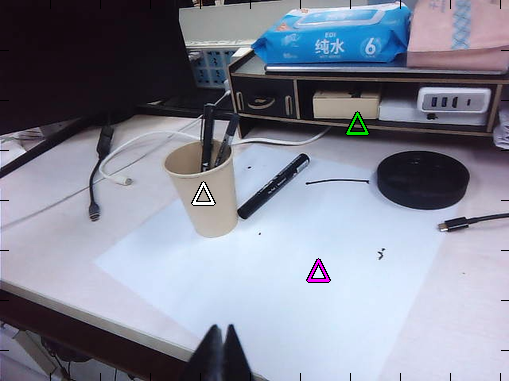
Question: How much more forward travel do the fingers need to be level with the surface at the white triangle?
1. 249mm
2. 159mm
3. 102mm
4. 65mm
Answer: 1. 249mm

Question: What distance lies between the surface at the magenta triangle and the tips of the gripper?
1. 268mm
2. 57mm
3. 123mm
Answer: 1. 268mm

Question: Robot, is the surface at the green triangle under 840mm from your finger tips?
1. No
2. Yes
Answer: 2. Yes

